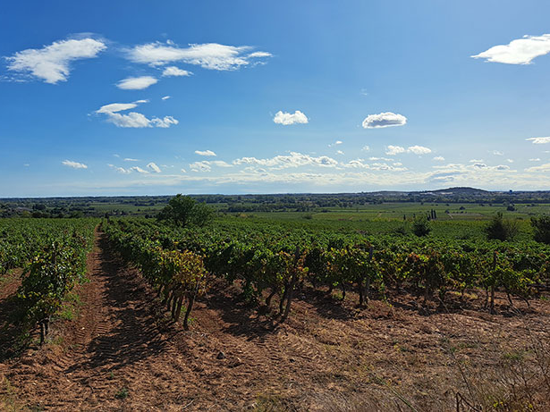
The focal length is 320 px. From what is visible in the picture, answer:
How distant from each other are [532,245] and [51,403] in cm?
3803

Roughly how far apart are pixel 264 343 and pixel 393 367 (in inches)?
156

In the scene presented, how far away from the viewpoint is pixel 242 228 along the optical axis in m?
61.2

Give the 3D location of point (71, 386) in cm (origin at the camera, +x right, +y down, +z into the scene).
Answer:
(-507, 452, 779)

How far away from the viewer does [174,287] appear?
11044 mm

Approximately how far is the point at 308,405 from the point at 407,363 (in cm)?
363

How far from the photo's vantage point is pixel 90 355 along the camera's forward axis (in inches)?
373

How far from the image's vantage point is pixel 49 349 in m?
9.34

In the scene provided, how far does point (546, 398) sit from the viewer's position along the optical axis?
4.45 metres

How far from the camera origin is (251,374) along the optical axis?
27.9 feet

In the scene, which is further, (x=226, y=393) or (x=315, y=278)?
(x=315, y=278)

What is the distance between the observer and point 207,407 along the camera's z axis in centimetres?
708

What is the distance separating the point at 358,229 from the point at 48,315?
243 ft

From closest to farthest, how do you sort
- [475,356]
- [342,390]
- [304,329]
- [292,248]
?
1. [342,390]
2. [475,356]
3. [304,329]
4. [292,248]

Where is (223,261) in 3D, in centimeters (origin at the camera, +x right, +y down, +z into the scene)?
(-271, 290, 1655)

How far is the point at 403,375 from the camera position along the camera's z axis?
833 centimetres

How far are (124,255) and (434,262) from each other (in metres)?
22.0

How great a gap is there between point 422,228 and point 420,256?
55.4m

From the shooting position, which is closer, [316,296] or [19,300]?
[19,300]

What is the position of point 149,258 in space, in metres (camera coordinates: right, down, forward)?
(-6.52, 2.77, 16.42)

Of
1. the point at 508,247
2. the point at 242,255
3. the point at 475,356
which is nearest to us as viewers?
the point at 475,356

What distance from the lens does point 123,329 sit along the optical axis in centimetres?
1161

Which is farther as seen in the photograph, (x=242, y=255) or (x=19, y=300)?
(x=242, y=255)
